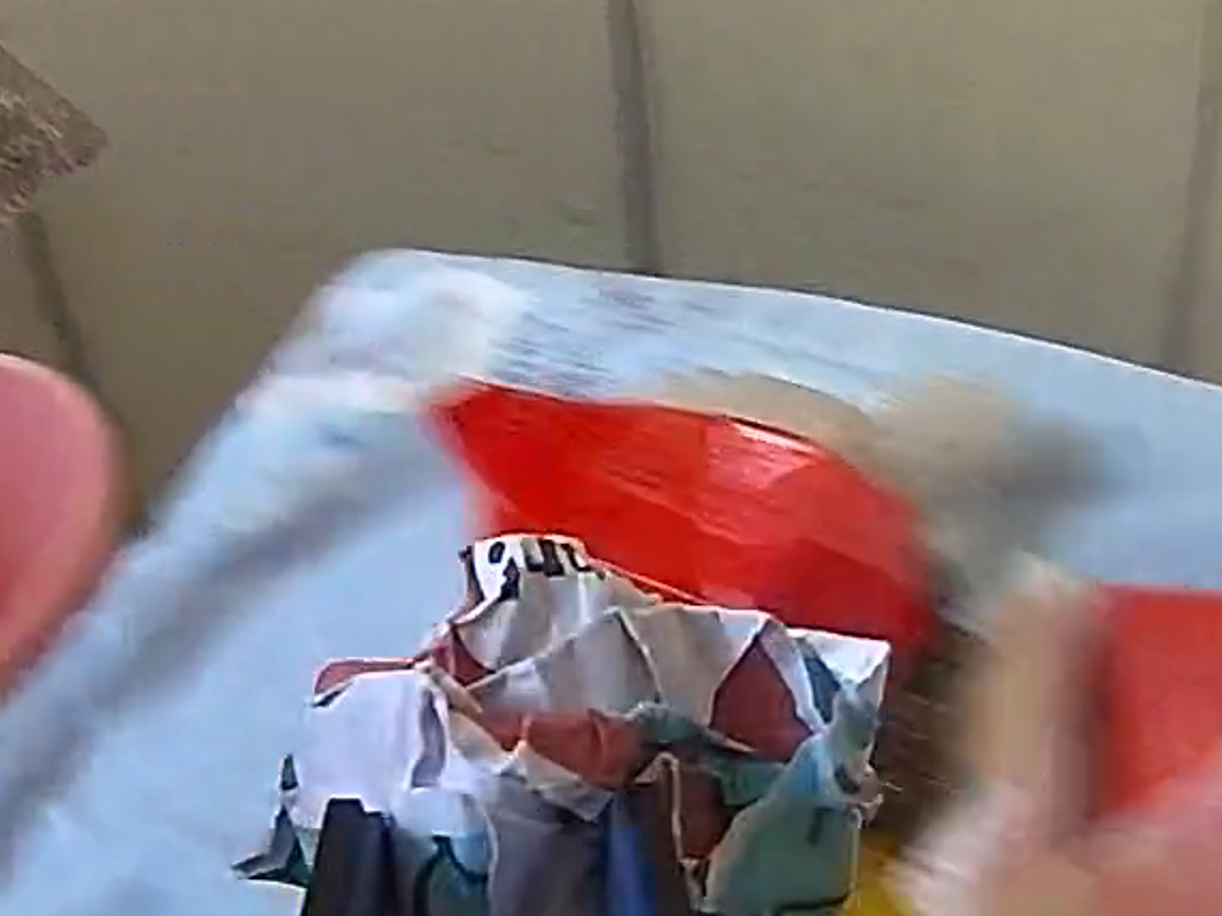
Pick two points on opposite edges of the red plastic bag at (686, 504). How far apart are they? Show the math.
Real size ≈ 8.5 cm
Endpoints: (454, 456), (930, 556)
Apparent size = sqrt((930 - 454)^2 + (556 - 456)^2) = 486 px
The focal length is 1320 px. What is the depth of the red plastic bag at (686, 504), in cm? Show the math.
Depth = focal length * real size / apparent size = 1320 * 8.5 / 486 = 23.1 cm
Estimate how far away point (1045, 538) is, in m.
0.306
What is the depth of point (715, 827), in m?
0.134
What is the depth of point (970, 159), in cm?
79.3
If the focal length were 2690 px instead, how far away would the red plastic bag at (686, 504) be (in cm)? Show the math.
Depth = focal length * real size / apparent size = 2690 * 8.5 / 486 = 47.0 cm
